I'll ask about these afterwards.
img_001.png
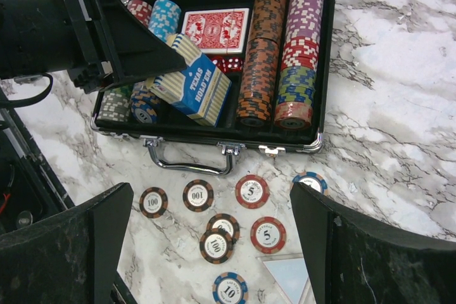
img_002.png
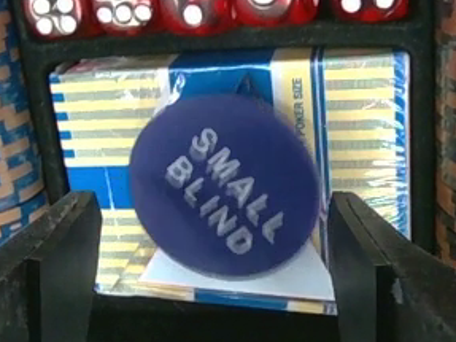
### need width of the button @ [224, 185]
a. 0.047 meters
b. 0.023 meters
a

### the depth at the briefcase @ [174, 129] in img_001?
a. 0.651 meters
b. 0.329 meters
b

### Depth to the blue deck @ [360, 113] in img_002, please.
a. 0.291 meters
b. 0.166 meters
b

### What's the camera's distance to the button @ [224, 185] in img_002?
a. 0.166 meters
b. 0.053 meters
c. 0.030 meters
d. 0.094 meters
a

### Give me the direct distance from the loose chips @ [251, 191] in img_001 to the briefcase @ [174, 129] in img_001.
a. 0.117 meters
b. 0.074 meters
a

